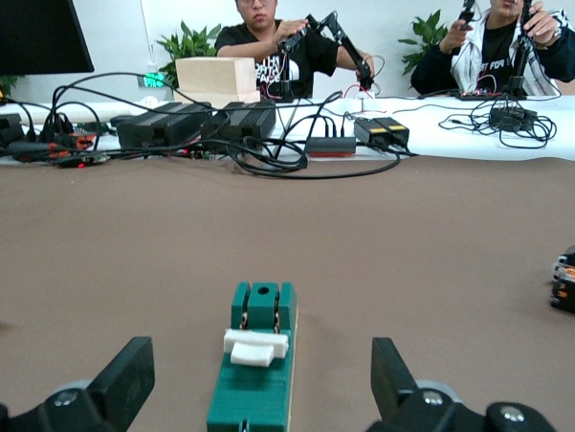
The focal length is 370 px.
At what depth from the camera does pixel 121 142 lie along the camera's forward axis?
0.773 meters

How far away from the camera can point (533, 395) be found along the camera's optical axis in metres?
0.234

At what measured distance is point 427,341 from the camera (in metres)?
0.279

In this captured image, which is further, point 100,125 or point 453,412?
point 100,125

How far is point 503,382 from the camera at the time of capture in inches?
9.56

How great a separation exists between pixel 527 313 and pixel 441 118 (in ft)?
2.549

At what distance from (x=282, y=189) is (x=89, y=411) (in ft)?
1.541

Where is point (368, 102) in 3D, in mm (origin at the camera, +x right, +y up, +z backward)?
(233, 326, -1061)

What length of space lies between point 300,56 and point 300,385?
69.35 inches

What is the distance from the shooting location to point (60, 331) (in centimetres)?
30.6

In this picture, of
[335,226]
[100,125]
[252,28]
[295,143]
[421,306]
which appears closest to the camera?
[421,306]

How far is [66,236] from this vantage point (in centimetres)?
45.2

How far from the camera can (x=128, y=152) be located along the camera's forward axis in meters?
0.713

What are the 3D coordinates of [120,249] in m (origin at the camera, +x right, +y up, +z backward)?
(-0.189, -0.038, -0.419)

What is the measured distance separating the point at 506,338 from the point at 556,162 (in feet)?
1.572

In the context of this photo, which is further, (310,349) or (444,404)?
(310,349)

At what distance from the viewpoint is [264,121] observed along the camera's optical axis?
2.471ft

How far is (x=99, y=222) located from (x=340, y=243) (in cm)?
31.1

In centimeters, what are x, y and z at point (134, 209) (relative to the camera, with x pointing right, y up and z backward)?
(-21.2, 0.9, -51.5)

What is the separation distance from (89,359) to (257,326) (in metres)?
0.135

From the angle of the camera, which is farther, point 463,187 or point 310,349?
point 463,187

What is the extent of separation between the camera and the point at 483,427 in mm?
98

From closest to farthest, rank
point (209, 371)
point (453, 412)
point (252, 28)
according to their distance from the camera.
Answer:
1. point (453, 412)
2. point (209, 371)
3. point (252, 28)
